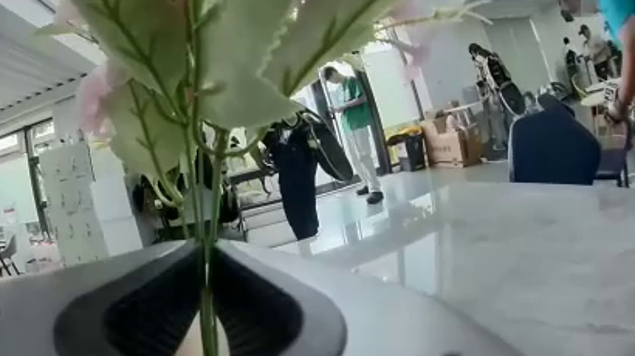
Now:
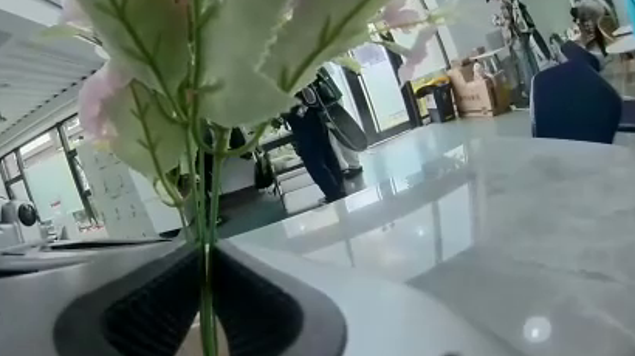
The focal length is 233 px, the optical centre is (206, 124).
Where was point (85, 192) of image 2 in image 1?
[42, 204]
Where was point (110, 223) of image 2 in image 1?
[62, 240]
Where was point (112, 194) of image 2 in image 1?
[68, 209]
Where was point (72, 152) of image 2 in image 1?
[34, 159]
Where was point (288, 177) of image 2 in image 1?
[254, 213]
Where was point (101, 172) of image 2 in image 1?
[61, 185]
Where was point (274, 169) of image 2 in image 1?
[240, 204]
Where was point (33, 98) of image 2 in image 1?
[5, 96]
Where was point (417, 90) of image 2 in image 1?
[389, 138]
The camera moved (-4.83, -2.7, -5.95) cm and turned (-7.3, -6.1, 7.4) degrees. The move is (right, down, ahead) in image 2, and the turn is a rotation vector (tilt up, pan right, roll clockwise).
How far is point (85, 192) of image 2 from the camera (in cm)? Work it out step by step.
Match in image 1: (42, 204)
Lens distortion: too large to triangulate
Depth ≈ 436.9 cm
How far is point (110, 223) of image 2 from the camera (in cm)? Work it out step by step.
Match in image 1: (62, 240)
Lens distortion: too large to triangulate
Depth ≈ 337.0 cm
